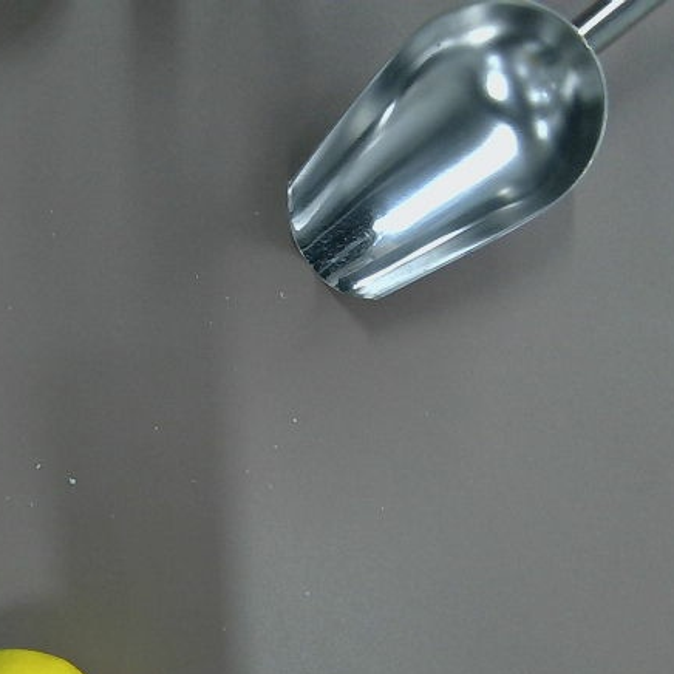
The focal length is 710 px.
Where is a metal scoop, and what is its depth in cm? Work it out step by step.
Location: (478, 124)
Edge pixels: (399, 53), (557, 199)
Size in the image = √((557 − 399)² + (199 − 53)²) = 215 px
True size ≈ 9.7 cm
Depth = focal length × true size / size in the image = 710 × 9.7 / 215 = 32.0 cm
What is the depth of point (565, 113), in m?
0.311
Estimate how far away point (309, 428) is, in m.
0.356
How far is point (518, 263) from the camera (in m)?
0.345
